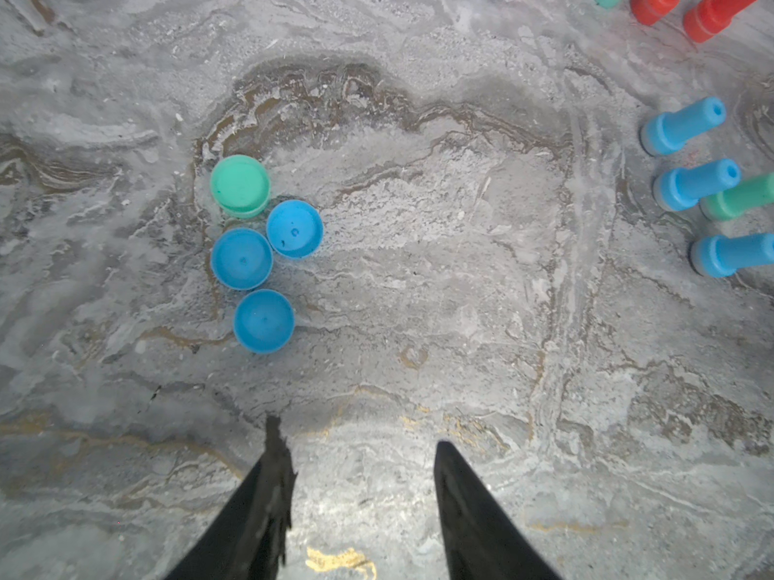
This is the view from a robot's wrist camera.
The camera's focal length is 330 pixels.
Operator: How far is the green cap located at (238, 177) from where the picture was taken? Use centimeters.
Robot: 15.4 cm
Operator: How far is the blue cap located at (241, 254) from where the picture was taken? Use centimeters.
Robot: 14.9 cm
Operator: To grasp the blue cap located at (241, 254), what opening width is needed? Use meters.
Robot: 0.026 m
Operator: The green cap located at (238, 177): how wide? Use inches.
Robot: 1.0 in
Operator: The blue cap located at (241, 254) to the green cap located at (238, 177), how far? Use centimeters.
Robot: 3.4 cm
